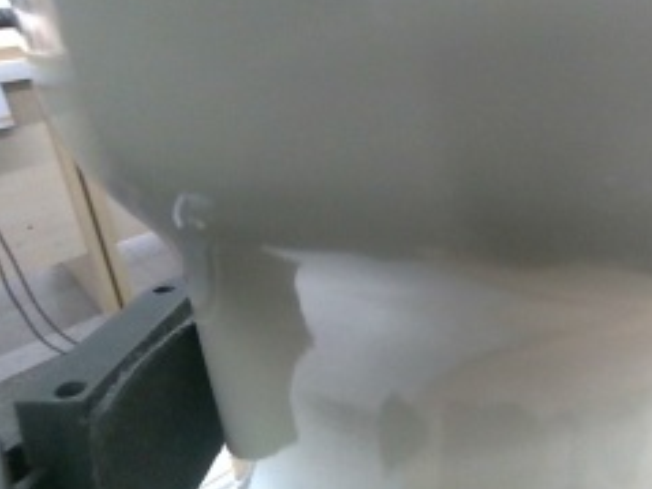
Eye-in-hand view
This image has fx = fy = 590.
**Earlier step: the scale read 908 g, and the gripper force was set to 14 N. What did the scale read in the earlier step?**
908 g

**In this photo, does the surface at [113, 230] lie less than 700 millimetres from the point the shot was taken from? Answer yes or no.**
no

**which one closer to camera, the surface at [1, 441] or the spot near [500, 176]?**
the spot near [500, 176]

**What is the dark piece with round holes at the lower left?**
It looks like part of the gripper, a dark finger or jaw with holes in its top.

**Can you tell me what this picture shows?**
A blurry close-up of a large, shiny grey curved object, with a dark gripper part at the lower left and a wooden-looking post and pale floor behind it.

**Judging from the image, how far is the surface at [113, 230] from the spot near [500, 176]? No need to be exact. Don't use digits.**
one thousand six hundred nineteen millimetres

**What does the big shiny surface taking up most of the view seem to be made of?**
Smooth, shiny metal, it seems

